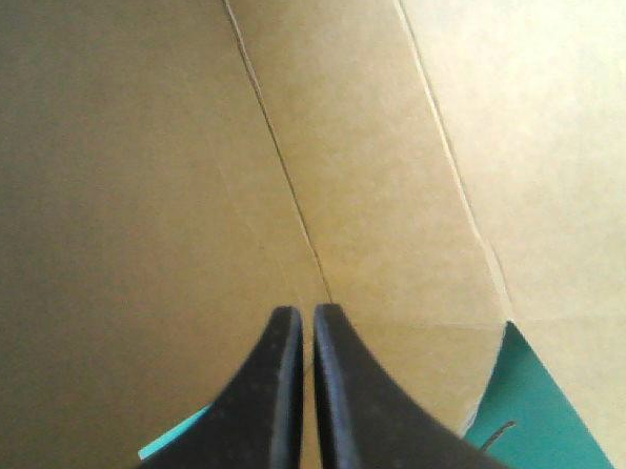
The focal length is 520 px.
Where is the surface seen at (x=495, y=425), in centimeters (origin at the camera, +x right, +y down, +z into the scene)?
(9.1, 9.6, 27.1)

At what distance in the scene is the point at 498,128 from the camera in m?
0.209

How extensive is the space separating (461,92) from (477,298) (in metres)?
0.095

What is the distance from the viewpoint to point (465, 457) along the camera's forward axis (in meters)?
0.065

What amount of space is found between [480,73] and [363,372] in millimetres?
156

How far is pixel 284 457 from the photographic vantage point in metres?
0.066

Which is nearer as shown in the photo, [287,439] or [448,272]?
[287,439]

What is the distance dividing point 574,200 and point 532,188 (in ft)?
0.051

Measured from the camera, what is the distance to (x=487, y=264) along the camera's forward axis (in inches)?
9.30

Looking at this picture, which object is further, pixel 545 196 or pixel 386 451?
pixel 545 196

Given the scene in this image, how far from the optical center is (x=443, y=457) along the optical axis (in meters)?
0.065

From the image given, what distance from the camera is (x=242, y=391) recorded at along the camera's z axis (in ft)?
0.270

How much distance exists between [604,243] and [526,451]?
0.120 m

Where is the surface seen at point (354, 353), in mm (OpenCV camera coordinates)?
(7, 21, 94)

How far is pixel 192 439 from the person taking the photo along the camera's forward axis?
2.73 inches

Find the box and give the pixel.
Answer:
(128, 170)

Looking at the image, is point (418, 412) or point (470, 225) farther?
point (470, 225)

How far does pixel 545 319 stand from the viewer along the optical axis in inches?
9.03
